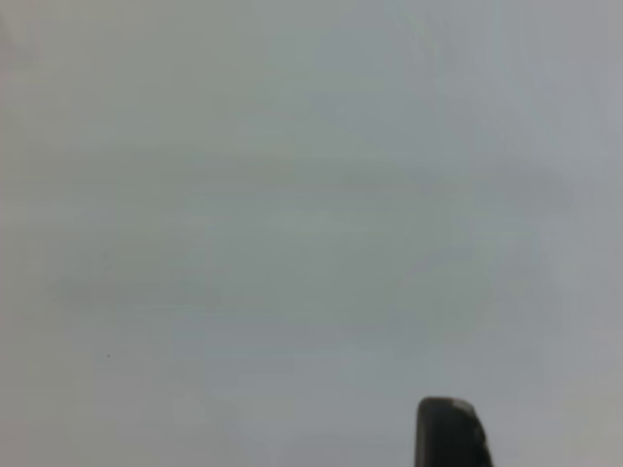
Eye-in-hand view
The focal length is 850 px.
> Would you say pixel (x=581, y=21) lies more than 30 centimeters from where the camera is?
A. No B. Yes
B
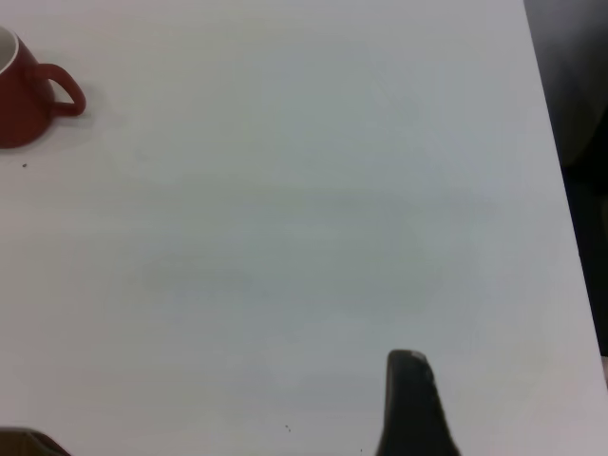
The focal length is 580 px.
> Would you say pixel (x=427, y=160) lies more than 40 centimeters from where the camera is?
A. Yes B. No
A
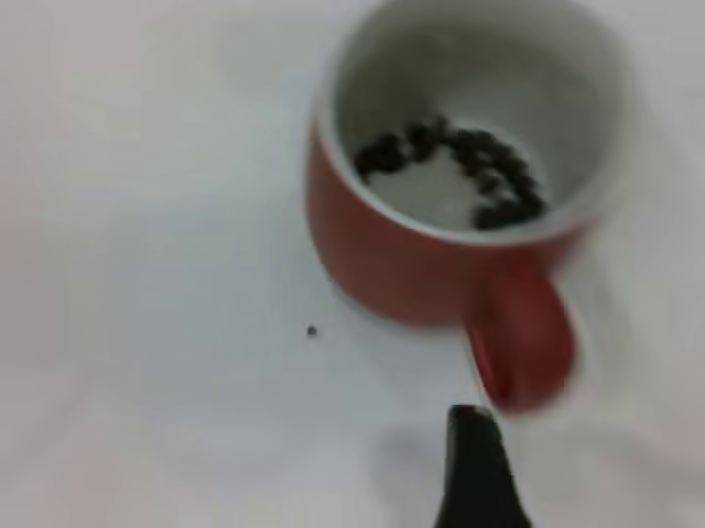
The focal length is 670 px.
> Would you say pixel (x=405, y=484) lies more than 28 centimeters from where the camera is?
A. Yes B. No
B
